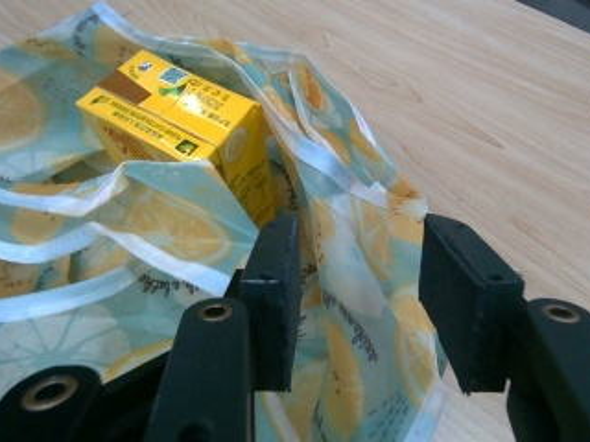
Looking at this photo, is the point at (498, 113) farther from the camera than the point at (35, 139)?
1. Yes
2. No
Answer:
1. Yes
From where this photo was taken, how far away is the point at (166, 122)?
1. 0.42 m
2. 0.16 m
3. 0.67 m
4. 0.26 m
Answer:
2. 0.16 m
Which is the more distant of the point at (15, 19) and the point at (166, 142)?
1. the point at (166, 142)
2. the point at (15, 19)
Answer:
2. the point at (15, 19)
What's the as-the-crow-flies distance from the point at (35, 139) to the point at (310, 374)?
1. 0.20 m
2. 0.11 m
Answer:
1. 0.20 m
In this image, which is closer: the point at (424, 199) or the point at (310, 374)?
1. the point at (310, 374)
2. the point at (424, 199)
Answer:
1. the point at (310, 374)
Next, the distance between the point at (424, 199) and the point at (166, 122).
1. 0.11 m
2. 0.16 m
3. 0.23 m
Answer:
2. 0.16 m
